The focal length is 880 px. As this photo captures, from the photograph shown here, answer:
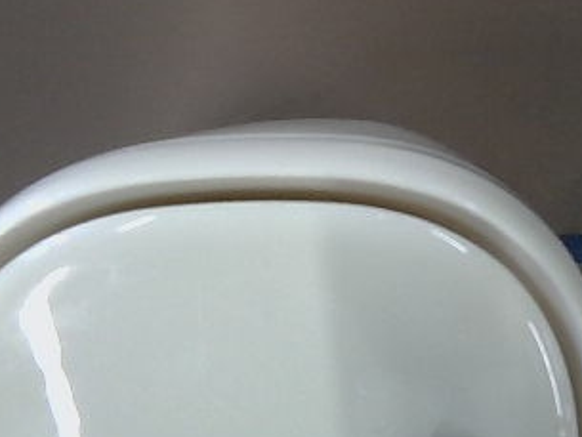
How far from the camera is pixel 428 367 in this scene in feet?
0.502

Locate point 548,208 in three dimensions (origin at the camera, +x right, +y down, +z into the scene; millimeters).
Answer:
(83, -3, 278)

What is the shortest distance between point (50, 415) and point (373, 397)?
0.186ft

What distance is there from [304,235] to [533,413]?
5.1 centimetres

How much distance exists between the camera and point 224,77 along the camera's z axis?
0.283 metres

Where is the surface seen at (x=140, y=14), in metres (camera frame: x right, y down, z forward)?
(-0.047, -0.064, 0.282)

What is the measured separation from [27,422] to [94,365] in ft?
0.053

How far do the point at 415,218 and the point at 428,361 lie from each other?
25mm

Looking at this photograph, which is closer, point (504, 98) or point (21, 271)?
point (21, 271)

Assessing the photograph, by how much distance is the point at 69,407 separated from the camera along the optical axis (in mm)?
162

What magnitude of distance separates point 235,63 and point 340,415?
0.152 meters

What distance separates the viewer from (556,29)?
0.268 m

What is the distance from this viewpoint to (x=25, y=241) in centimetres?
15.9

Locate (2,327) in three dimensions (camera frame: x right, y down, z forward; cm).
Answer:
(-4.9, 1.9, 16.1)

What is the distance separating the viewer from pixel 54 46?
287 mm

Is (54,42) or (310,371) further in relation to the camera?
(54,42)

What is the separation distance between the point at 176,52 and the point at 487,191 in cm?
15.7

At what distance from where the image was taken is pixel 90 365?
16.0 centimetres

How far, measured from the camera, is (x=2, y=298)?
15.9cm

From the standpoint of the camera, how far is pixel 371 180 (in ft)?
0.486

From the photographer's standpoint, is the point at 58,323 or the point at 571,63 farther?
the point at 571,63
